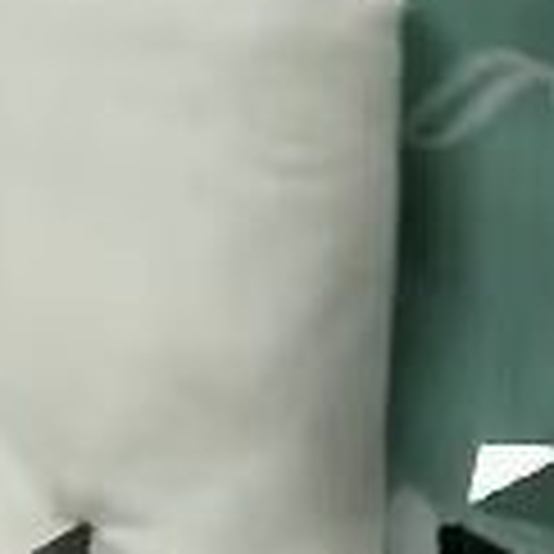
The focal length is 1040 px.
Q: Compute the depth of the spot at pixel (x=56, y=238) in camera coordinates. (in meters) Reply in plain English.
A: 0.214 metres, roughly.
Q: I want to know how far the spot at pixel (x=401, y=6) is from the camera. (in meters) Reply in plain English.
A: Depth: 0.148 metres.
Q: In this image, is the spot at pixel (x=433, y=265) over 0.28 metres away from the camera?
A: No.
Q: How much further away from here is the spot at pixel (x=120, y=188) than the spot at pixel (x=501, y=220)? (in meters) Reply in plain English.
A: 0.049 metres, approximately.
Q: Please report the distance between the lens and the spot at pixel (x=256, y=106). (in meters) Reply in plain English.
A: Its depth is about 0.170 metres.
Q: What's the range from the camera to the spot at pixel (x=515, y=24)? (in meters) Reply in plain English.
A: Somewhere near 0.134 metres.
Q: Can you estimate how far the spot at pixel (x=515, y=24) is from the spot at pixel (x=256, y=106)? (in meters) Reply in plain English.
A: Estimated: 0.049 metres.
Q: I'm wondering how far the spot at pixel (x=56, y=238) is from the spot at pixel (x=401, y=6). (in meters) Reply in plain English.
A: Straight line: 0.095 metres.
